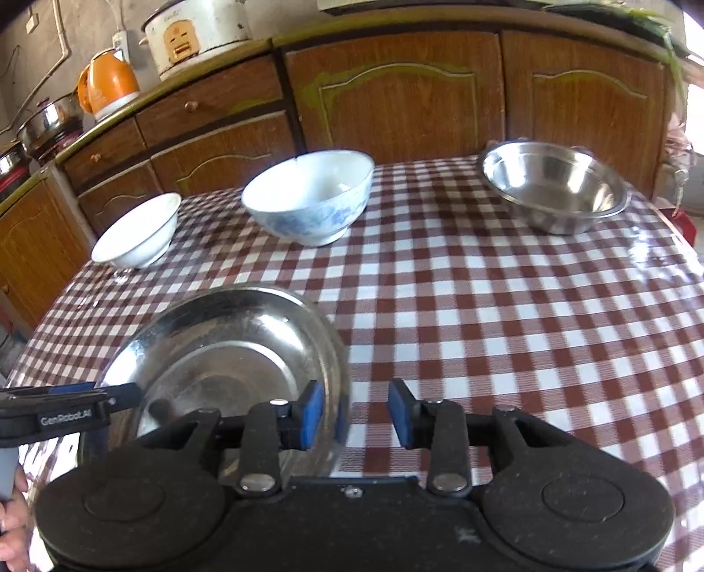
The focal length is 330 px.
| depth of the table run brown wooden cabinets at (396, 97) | 47.1 cm. |
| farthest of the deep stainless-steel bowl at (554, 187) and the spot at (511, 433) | The deep stainless-steel bowl at (554, 187). |
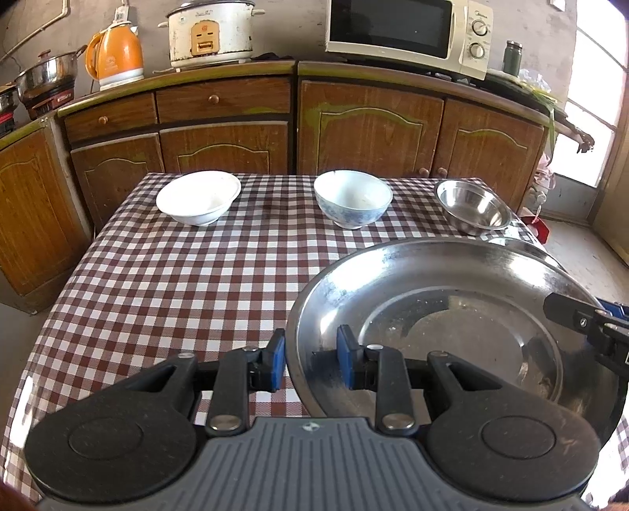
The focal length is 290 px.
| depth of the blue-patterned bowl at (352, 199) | 51.8 cm. |
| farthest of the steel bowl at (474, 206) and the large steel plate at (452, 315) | The steel bowl. |
